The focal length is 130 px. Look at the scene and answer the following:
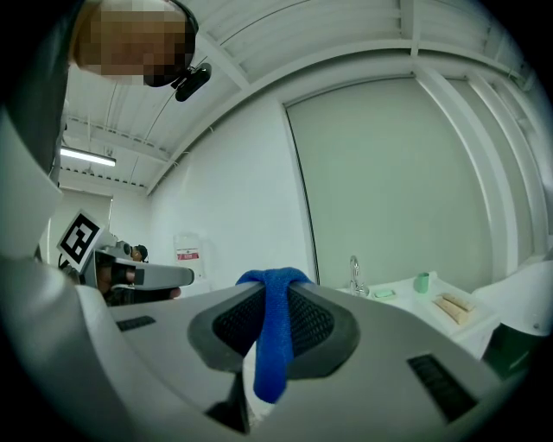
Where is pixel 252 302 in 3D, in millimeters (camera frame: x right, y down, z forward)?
(-17, 60, 83)

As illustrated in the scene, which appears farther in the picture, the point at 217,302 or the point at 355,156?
the point at 355,156

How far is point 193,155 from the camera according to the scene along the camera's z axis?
1.30m

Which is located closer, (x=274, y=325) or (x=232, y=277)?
(x=274, y=325)

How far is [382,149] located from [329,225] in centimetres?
60.6

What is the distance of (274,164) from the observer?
814 mm

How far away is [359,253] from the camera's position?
700 millimetres

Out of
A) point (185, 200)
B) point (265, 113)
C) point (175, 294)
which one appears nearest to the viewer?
point (175, 294)

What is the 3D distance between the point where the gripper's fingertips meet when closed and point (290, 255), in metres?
0.67

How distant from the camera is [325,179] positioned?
808 mm

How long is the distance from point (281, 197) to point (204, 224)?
31.05 inches

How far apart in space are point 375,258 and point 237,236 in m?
0.93

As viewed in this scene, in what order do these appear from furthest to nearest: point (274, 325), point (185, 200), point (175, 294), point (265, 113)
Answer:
1. point (185, 200)
2. point (265, 113)
3. point (175, 294)
4. point (274, 325)

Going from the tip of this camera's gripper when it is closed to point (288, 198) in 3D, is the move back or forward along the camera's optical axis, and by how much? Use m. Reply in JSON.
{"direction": "forward", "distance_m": 0.658}

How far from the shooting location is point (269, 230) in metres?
0.82

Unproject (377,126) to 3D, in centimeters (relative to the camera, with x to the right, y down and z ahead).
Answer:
(67.5, -62.4, 64.0)

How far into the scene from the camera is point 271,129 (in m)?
0.83

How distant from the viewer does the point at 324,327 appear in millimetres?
58

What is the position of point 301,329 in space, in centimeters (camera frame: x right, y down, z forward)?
(1.8, 8.2, 7.8)

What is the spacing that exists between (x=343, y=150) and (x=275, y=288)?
940 mm

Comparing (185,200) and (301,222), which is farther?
(185,200)

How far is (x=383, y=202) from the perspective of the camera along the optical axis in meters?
0.64

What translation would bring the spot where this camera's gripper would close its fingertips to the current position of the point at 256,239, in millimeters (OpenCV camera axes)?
(-133, 86, 753)

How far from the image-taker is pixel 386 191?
0.63 m

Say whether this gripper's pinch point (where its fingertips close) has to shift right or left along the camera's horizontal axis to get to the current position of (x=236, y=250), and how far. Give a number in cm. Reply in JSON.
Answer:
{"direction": "left", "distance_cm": 29.6}

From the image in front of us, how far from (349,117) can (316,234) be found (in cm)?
86.9

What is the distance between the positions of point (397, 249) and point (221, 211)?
1.25 m
